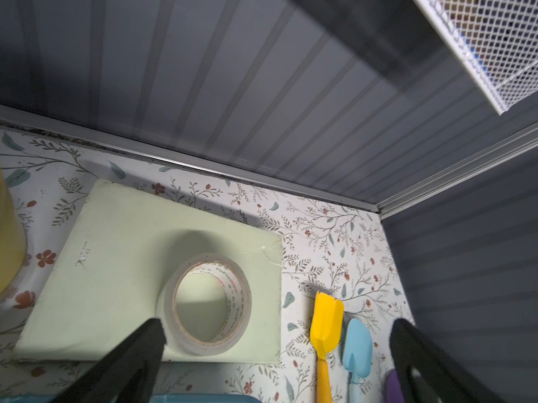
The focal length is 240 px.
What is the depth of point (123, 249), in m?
0.267
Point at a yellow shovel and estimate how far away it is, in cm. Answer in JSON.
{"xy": [328, 308], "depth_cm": 43.0}
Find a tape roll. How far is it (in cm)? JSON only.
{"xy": [213, 265], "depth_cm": 28.6}
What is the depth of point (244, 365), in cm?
32.6
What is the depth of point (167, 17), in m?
0.253
